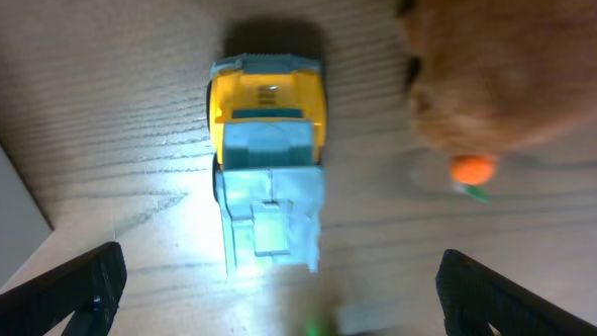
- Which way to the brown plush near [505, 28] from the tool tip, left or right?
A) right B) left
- A
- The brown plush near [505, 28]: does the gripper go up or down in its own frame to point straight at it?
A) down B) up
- B
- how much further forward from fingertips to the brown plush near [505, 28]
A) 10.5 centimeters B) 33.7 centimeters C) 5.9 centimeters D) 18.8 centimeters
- C
